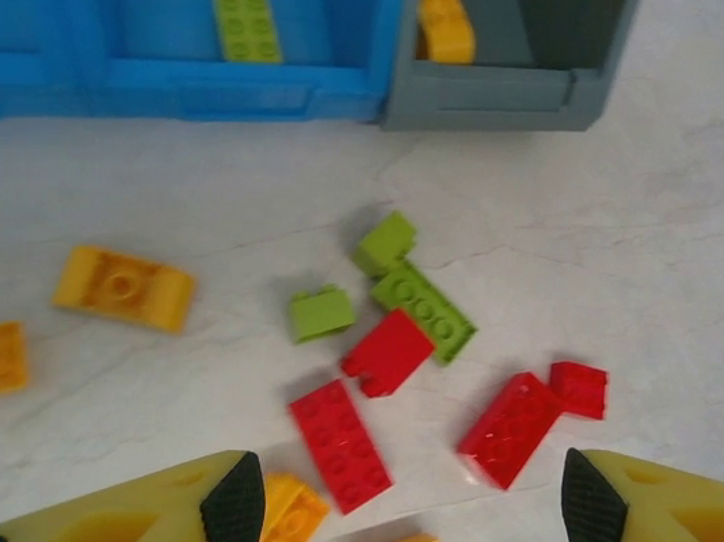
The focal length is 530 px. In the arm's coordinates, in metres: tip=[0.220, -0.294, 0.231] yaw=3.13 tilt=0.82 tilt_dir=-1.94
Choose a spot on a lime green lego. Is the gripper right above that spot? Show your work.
Lime green lego: pixel (246, 25)
Spot straight below the gripper: (271, 457)
Gap right in the picture ≈ -0.034 m
Gap up in the picture ≈ 0.246 m
Picture right, in the arm's axes = (cos(yaw), sin(yaw)) = (cos(3.13), sin(3.13)) = (-1.000, 0.012)
Picture up, in the arm's axes = (-sin(yaw), cos(yaw)) = (-0.012, -1.000)
Move = gap right × picture right + gap up × picture up = -0.034 × (-1.000, 0.012) + 0.246 × (-0.012, -1.000) = (0.031, -0.246) m
Goal = tip + move = (0.220, -0.294) + (0.031, -0.246) = (0.251, -0.540) m
Distance to move = √(0.031² + (-0.246)²) = 0.248 m
Lined up (within 0.02 m)? 0.248 ≥ 0.02, so no
